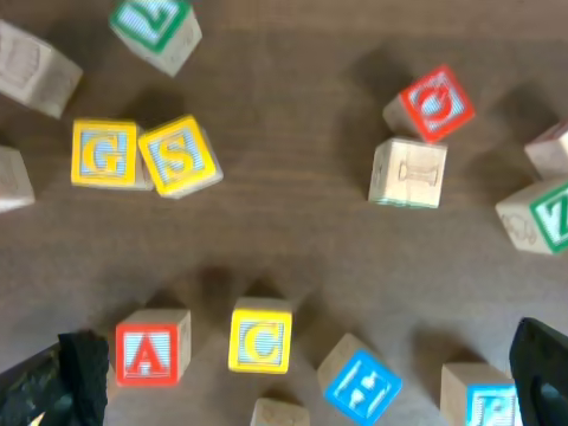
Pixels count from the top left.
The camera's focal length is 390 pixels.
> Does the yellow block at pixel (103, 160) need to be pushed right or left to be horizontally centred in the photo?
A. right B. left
A. right
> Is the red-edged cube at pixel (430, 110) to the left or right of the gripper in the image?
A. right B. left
A. right
